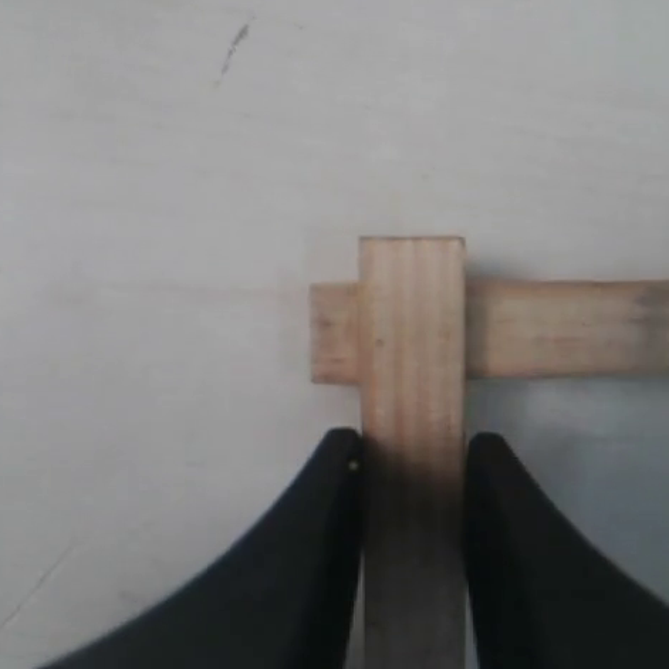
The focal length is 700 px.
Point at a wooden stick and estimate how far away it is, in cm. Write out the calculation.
Location: (414, 412)
Endpoints: (364, 453), (462, 453)
Span in pixels = 462 - 364 = 98 px
Physical span ≈ 1.6 cm
Depth = focal length × physical span / span in pixels = 700 × 1.6 / 98 = 11.4 cm
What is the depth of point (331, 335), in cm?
12.1
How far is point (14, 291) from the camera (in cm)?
13.1
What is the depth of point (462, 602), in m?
0.070
